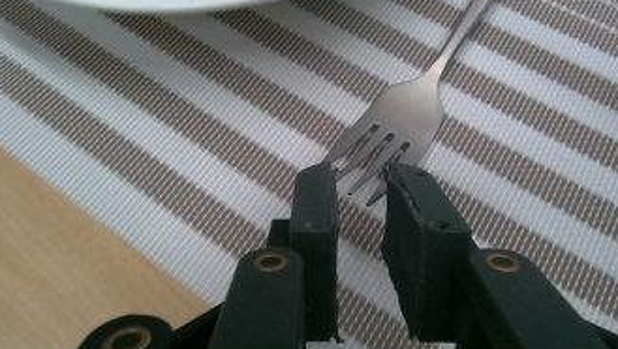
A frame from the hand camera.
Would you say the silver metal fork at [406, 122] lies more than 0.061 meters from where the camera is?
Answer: Yes
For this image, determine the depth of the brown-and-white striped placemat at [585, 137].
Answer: Around 13 centimeters
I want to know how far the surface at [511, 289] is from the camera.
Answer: Around 6 centimeters
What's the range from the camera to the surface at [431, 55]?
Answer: Around 15 centimeters
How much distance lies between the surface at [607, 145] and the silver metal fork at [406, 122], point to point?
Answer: Around 7 centimeters
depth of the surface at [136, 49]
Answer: Around 15 centimeters
